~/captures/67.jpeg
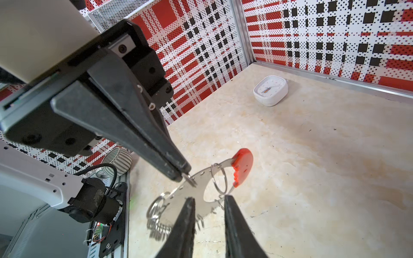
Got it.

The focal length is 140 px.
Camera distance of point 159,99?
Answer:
From where the picture was taken, point 159,99 is about 144 mm away.
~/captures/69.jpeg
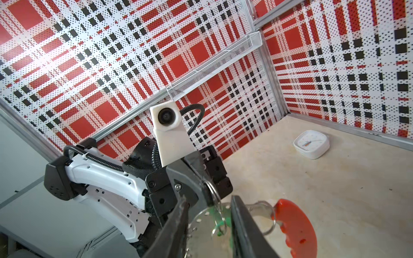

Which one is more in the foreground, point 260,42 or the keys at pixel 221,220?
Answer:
Between the keys at pixel 221,220 and point 260,42, the nearer to the camera turns out to be the keys at pixel 221,220.
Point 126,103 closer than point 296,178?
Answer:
No.
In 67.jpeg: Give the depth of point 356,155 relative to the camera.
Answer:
The distance between the lens and point 356,155 is 288 mm.
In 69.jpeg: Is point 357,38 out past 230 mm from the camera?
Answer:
Yes.
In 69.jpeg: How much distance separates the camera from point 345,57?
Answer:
The z-distance from the camera to point 345,57 is 457 mm.
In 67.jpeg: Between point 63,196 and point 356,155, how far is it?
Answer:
From point 356,155 to point 63,196 it is 635 mm.
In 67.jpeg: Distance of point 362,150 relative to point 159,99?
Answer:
The vector from point 159,99 to point 362,150 has a length of 390 mm.
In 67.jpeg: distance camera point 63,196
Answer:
The distance from the camera to point 63,196 comes out to 329 mm.
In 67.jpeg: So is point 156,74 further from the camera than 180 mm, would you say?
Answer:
No.
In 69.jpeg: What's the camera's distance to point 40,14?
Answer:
Relative to the camera, point 40,14 sits at a depth of 500 mm.
